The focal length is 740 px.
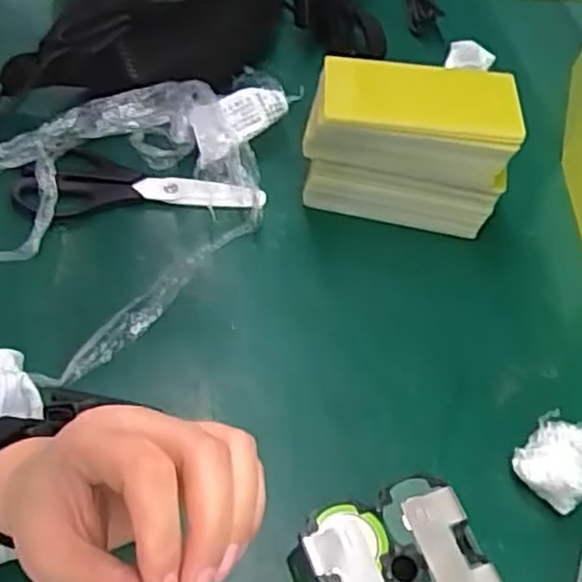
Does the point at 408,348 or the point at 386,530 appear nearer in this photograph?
the point at 386,530

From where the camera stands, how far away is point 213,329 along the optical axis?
1.704 ft

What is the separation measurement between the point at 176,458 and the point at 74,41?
0.424 m

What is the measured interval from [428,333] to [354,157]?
14.1 centimetres

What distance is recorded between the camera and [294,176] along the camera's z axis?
0.613m

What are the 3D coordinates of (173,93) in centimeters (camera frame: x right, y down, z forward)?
(-9.7, -16.3, 60.6)

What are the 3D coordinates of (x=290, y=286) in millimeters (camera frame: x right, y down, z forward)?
(0, -3, 553)

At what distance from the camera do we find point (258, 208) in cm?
58.9

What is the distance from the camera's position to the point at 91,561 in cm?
25.9

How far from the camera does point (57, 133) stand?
1.870ft

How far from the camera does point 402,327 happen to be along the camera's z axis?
541 millimetres

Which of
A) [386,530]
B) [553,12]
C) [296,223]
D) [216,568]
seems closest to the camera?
[216,568]

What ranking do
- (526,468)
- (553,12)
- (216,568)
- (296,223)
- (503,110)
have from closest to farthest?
1. (216,568)
2. (526,468)
3. (503,110)
4. (296,223)
5. (553,12)

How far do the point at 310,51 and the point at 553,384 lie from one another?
381mm

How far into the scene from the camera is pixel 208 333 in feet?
1.697

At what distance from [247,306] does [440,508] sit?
25.5 centimetres

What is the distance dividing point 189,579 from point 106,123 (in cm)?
44.2

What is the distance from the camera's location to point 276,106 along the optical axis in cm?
61.4

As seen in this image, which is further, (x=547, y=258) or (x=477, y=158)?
(x=547, y=258)

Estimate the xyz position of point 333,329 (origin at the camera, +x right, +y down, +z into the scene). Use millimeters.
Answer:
(31, 28, 537)

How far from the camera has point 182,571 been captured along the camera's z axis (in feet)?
0.805

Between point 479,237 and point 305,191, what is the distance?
0.145 m

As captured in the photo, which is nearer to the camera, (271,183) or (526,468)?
(526,468)
